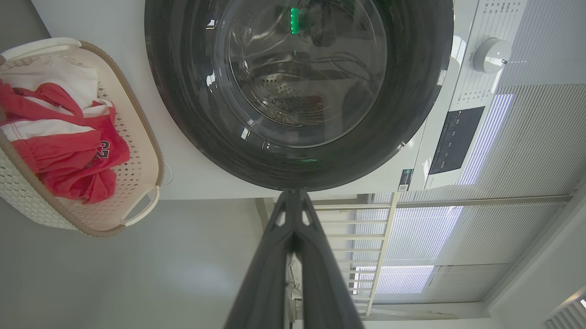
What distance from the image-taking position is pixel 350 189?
0.515 m

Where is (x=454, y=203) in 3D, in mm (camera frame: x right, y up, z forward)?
(1170, -316, 1607)

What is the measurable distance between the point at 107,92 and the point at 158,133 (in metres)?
0.110

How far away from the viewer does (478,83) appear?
0.380 metres

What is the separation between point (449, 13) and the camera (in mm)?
284

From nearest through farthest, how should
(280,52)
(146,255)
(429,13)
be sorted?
(429,13)
(280,52)
(146,255)

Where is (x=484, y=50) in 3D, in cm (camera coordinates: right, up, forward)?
(30.5, 17.6, 34.5)

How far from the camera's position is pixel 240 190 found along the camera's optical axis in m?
0.534

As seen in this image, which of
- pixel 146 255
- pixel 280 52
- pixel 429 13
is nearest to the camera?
pixel 429 13

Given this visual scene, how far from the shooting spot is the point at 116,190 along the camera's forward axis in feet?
1.416

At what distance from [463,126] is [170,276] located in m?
0.847

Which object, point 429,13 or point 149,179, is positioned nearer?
point 429,13

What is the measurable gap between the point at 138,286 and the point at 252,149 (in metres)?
0.462

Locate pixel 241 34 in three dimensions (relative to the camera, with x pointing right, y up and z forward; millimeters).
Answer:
(-89, 219, 386)

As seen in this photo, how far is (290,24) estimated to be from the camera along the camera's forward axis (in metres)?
0.376

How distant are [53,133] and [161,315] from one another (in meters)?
0.584

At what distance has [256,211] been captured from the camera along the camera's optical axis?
1.637 metres

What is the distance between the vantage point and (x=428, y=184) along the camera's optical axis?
509mm

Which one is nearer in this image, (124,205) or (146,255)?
(124,205)

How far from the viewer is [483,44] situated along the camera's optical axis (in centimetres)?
34.3

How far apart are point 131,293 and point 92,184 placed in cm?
30.1

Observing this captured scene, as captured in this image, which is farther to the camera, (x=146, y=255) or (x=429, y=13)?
(x=146, y=255)

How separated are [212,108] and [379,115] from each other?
0.294 metres
